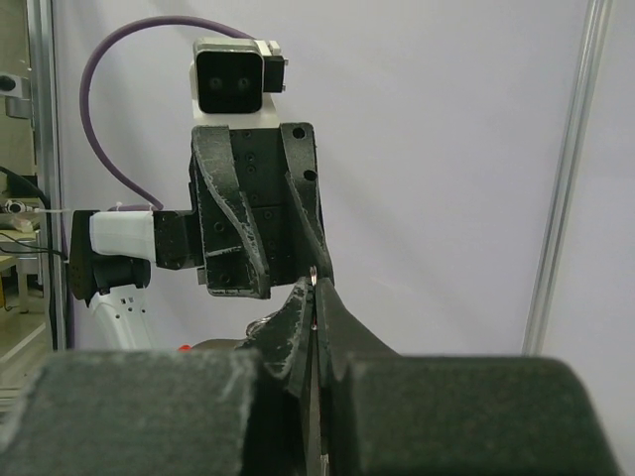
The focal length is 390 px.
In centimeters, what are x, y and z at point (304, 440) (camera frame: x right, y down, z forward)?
(-0.3, 3.5, 6.6)

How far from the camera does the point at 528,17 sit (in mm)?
759

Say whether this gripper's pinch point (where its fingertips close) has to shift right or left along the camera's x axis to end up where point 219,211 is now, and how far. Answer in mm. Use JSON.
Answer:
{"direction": "left", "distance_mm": 57}

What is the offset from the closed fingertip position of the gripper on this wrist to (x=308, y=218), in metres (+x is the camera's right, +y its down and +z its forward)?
(-0.004, -0.029, 0.050)

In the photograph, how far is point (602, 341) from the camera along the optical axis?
29.07 inches

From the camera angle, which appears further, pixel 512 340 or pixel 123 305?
pixel 512 340

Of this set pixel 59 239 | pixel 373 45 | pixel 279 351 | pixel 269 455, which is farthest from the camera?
pixel 373 45

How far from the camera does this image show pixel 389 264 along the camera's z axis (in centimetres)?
81.9

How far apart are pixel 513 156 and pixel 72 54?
0.858 meters

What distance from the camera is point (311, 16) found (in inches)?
27.48

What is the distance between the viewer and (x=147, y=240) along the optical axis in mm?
407

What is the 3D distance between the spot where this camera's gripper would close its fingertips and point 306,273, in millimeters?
61

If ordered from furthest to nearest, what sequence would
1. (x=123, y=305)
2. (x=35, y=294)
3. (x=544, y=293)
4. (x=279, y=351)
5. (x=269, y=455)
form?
1. (x=35, y=294)
2. (x=544, y=293)
3. (x=123, y=305)
4. (x=279, y=351)
5. (x=269, y=455)

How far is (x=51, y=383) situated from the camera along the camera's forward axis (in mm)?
32

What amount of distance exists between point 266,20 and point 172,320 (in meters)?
0.594

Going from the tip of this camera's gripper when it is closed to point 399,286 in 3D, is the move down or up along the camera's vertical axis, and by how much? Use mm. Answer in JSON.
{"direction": "down", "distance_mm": 80}

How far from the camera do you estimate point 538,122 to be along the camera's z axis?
0.807 metres

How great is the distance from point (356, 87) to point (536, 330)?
0.679m

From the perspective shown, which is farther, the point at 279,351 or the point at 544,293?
the point at 544,293

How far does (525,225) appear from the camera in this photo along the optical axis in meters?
0.851

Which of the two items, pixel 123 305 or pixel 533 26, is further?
pixel 533 26

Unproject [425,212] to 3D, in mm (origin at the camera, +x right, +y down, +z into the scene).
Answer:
(222, -59, 808)

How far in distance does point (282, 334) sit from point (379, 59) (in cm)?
74.9

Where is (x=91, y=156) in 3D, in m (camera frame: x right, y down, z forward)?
(-0.405, -0.151, 0.682)

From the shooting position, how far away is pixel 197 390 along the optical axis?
3.2cm

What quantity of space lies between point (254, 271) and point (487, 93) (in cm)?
77.3

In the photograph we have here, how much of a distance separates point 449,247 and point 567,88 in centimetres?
41.1
